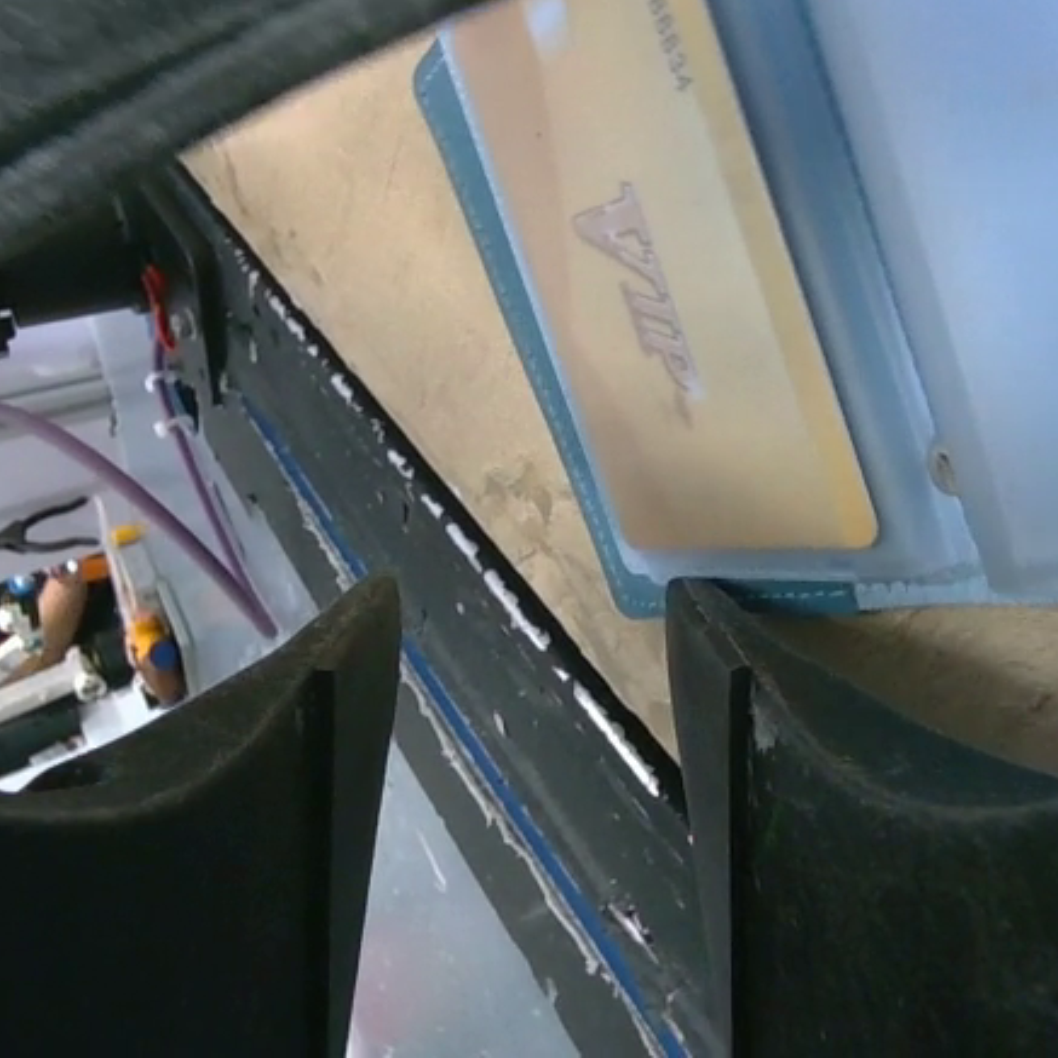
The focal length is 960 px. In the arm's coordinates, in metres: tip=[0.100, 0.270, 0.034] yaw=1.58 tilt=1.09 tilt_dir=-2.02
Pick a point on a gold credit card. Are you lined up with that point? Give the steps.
Gold credit card: pixel (681, 296)
Going straight down, the gripper lands at: (633, 556)
Offset right in the picture ≈ 0.014 m
Offset up in the picture ≈ 0.049 m
Picture right, in the arm's axes = (cos(yaw), sin(yaw)) = (cos(1.58), sin(1.58)) = (-0.009, 1.000)
Picture up, in the arm's axes = (-sin(yaw), cos(yaw)) = (-1.000, -0.009)
Move = offset right × picture right + offset up × picture up = 0.014 × (-0.009, 1.000) + 0.049 × (-1.000, -0.009) = (-0.049, 0.014) m
Goal = tip + move = (0.100, 0.270) + (-0.049, 0.014) = (0.051, 0.284) m
Length of the move = √((-0.049)² + 0.014²) = 0.051 m
Lined up (within 0.02 m)? 0.051 ≥ 0.02, so no
